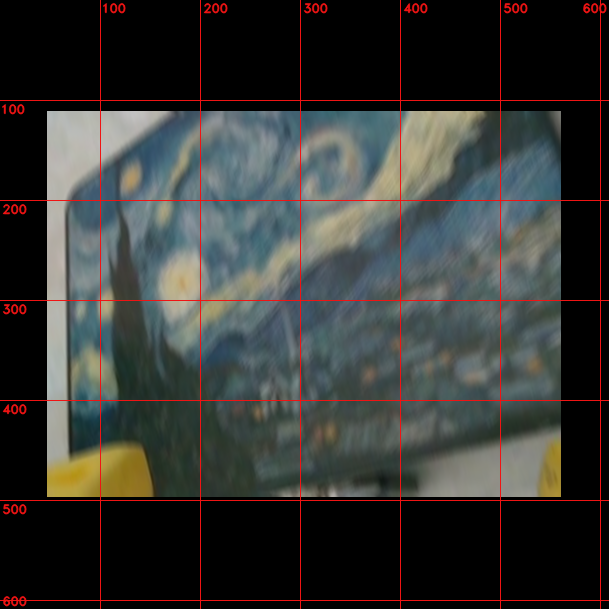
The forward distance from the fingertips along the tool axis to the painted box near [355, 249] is 102 millimeters.
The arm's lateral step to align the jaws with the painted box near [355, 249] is 5 millimeters to the right.
